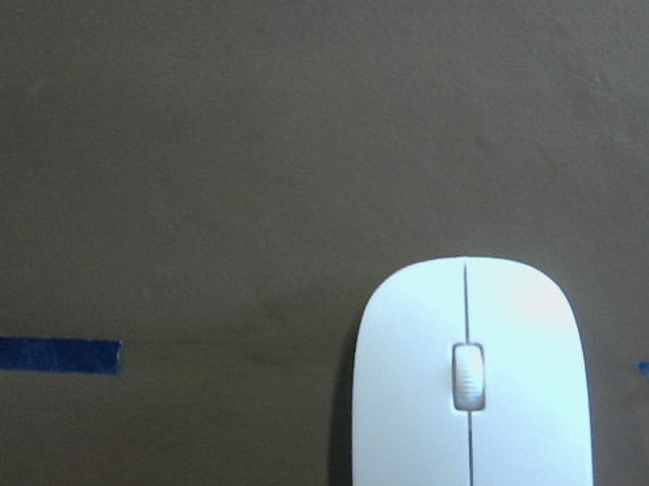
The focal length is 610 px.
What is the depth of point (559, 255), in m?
0.163
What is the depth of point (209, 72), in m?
0.168
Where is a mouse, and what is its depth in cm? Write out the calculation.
Location: (470, 399)
Endpoints: (354, 384), (586, 384)
Size in the image = 586 - 354 = 232 px
Real size ≈ 5.6 cm
Distance = focal length * real size / size in the image = 610 * 5.6 / 232 = 14.7 cm
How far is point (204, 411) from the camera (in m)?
0.172
